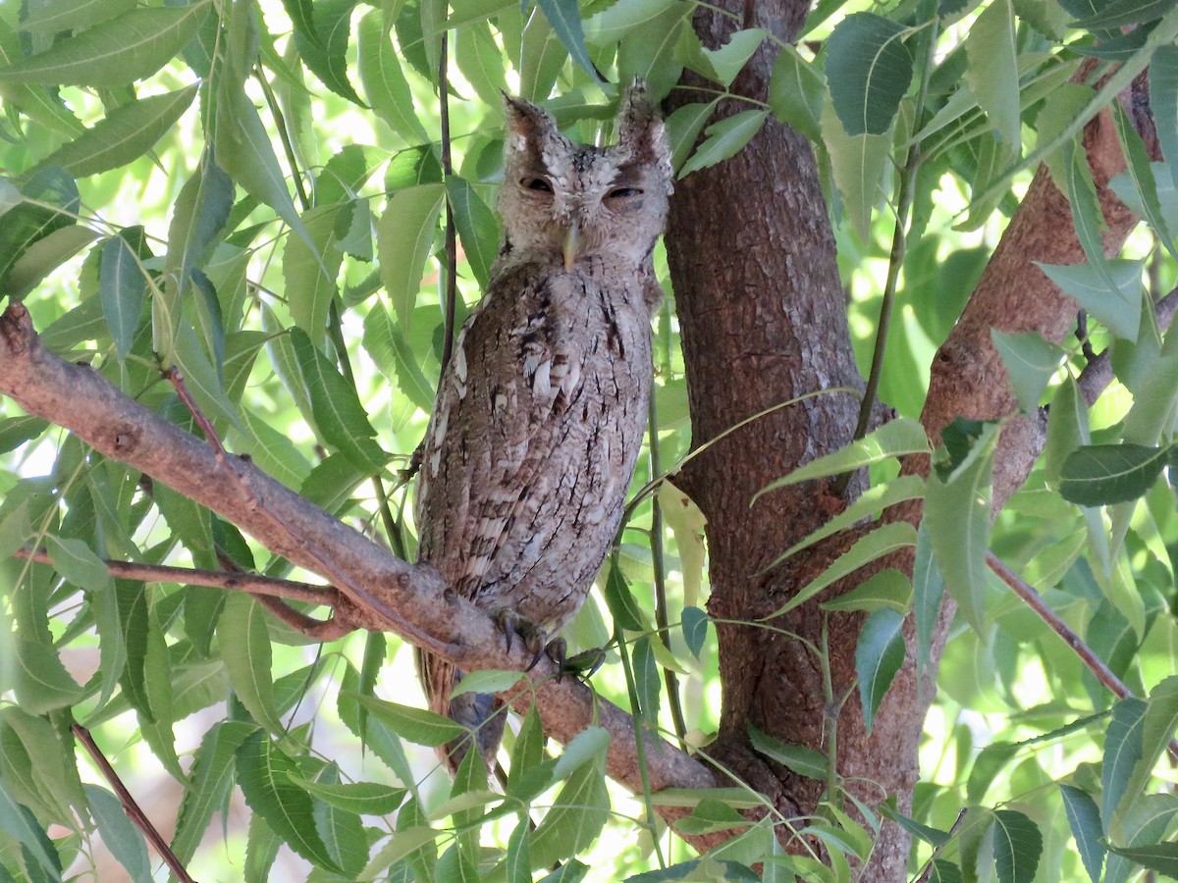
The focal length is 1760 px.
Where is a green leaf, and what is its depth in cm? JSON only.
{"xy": [962, 523], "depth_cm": 53.9}
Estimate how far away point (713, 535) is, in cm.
77.6
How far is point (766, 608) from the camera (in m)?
0.748
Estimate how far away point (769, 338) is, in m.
0.773
